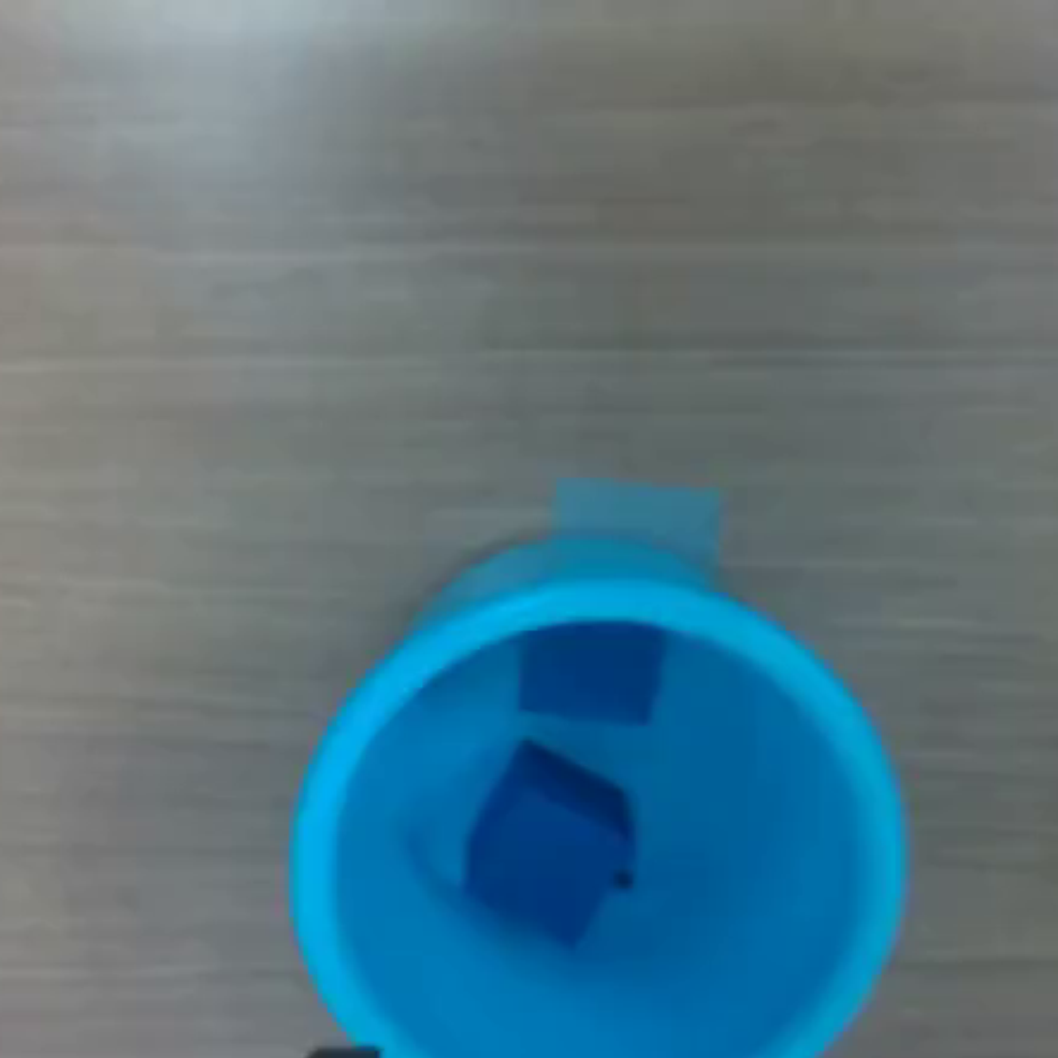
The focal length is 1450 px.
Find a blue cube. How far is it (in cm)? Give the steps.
Pixel: (550, 846)
Opposite edges: (515, 919), (590, 775)
Size in pixels = sqrt((590 - 515)^2 + (919 - 775)^2) = 162 px
True size: about 3.2 cm
Distance = focal length * true size / size in pixels = 1450 * 3.2 / 162 = 28.6 cm
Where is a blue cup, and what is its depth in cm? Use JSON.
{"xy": [729, 966], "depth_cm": 27.4}
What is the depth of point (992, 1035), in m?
0.325
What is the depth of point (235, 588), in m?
0.299
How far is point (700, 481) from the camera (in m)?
0.293
